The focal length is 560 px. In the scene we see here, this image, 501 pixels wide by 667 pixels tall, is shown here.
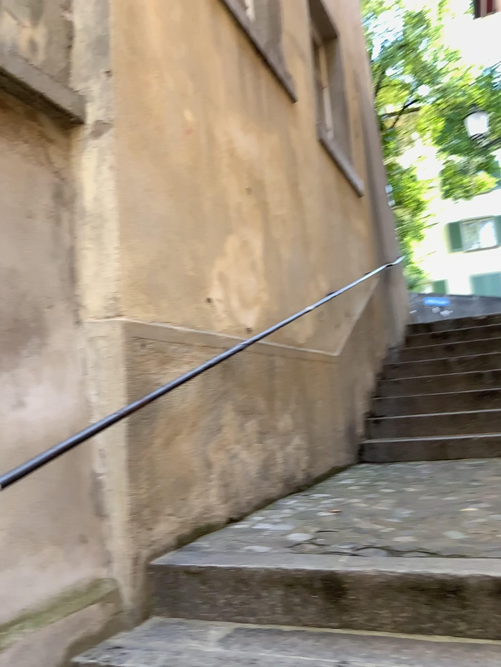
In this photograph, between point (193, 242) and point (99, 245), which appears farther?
point (193, 242)

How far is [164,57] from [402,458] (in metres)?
2.81

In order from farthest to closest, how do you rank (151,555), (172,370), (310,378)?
(310,378) → (172,370) → (151,555)

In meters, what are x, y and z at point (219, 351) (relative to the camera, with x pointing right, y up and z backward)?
(-0.13, -0.08, -2.30)

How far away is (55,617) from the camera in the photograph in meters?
1.42

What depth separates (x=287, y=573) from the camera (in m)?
1.54

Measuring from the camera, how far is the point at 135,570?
1.64m

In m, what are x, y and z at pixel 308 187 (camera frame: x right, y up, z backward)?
(0.40, 1.02, -3.95)

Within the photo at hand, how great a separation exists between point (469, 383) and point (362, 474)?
6.19ft

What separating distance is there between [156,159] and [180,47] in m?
0.66

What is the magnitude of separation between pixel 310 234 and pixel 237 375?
1.72 m

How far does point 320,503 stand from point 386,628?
94 centimetres

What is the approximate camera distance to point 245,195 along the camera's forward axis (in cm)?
288

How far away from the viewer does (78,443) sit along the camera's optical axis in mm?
1396

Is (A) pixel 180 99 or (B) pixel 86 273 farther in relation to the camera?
(A) pixel 180 99

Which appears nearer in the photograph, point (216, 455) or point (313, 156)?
point (216, 455)

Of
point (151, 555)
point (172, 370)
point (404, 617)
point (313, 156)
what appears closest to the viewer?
point (404, 617)

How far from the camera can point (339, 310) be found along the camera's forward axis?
4.12m

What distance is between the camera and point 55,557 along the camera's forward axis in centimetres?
149

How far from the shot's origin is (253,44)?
338 cm

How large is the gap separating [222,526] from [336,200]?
10.8 feet

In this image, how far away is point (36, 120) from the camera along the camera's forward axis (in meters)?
1.85

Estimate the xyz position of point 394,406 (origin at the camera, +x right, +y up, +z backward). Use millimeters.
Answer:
(1142, -601, -4465)
